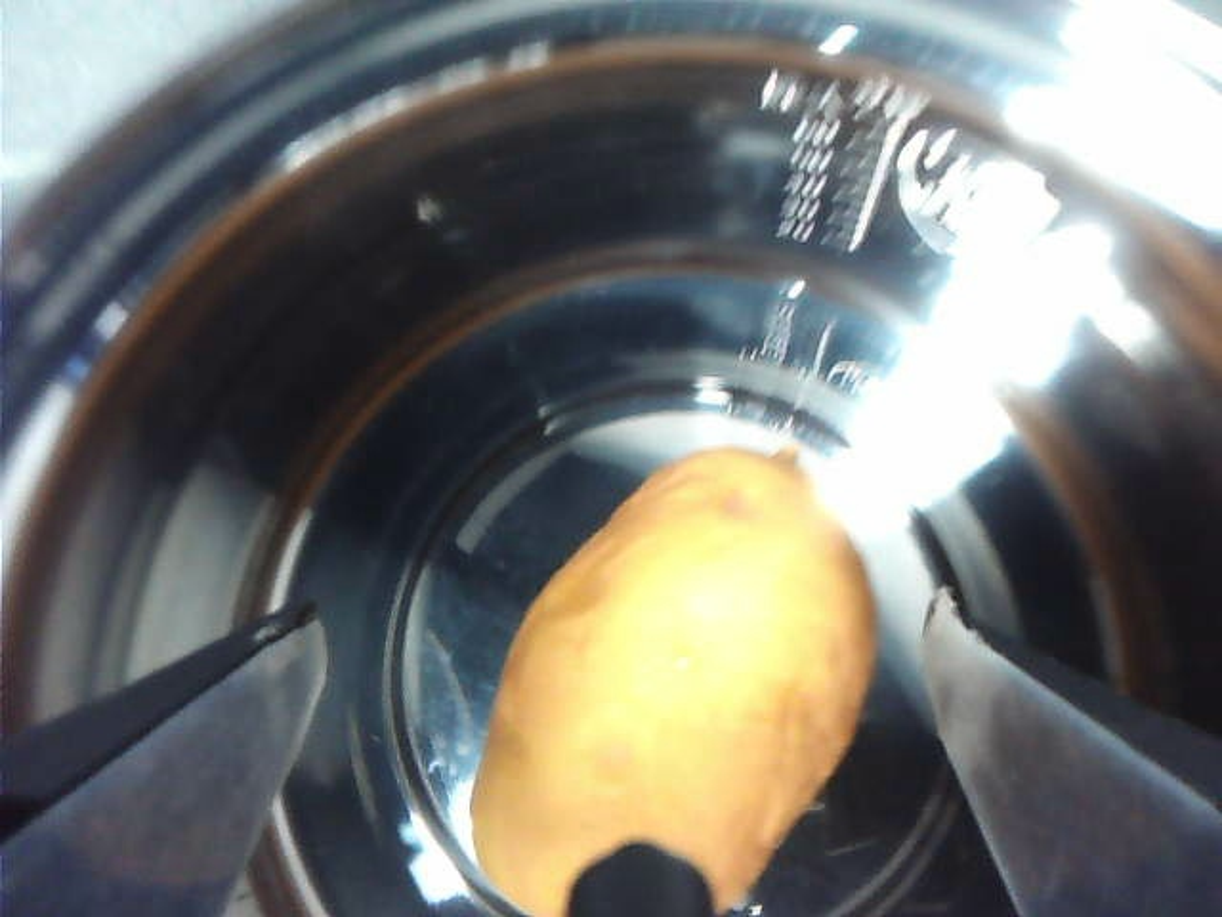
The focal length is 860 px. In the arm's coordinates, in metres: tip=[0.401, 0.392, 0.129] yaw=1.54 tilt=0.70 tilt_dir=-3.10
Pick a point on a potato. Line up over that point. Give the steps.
Potato: at (676, 667)
Where the gripper would land: (626, 624)
Gap right in the picture ≈ 0.007 m
Gap up in the picture ≈ -0.007 m
Picture right, in the arm's axes = (cos(yaw), sin(yaw)) = (cos(1.54), sin(1.54)) = (0.031, 1.000)
Picture up, in the arm's axes = (-sin(yaw), cos(yaw)) = (-1.000, 0.031)
Move = gap right × picture right + gap up × picture up = 0.007 × (0.031, 1.000) + (-0.007) × (-1.000, 0.031) = (0.007, 0.007) m
Goal = tip + move = (0.401, 0.392) + (0.007, 0.007) = (0.408, 0.399) m
Length of the move = √(0.007² + 0.007²) = 0.010 m
Lined up before moving (within 0.02 m)? 0.010 < 0.02, so yes
